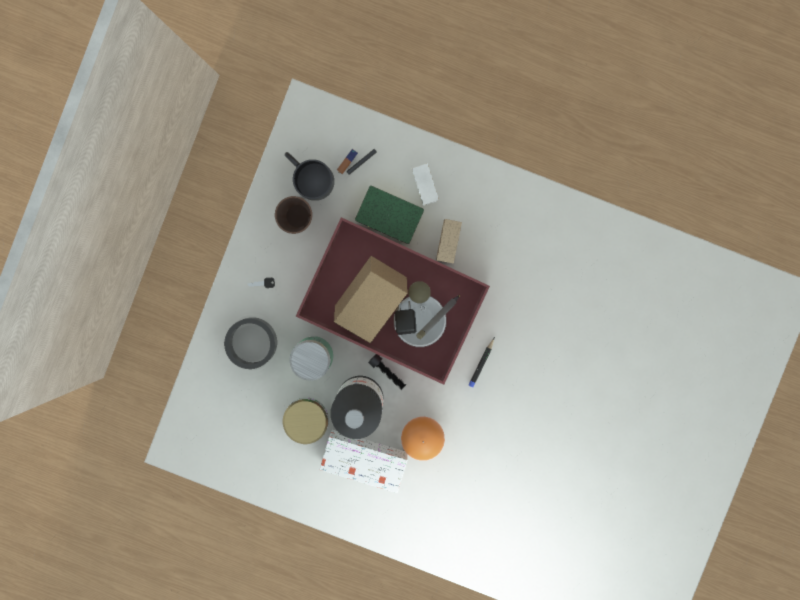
From this vantage point, how far off is the can at (305, 420)?
About 2.52 m.
Pixel (429, 409) — depth?
About 2.56 m.
What depth would a depth sensor at the camera report for the sponge at (389, 214)?
About 2.52 m.
What depth would a depth sensor at the camera report for the box at (364, 461)?
About 2.46 m.
What is the distance between the camera and pixel (377, 328)?
About 2.47 m.
In this photo, does pixel (359, 456) lie less than 4 m from the point the shot was taken from?
Yes.
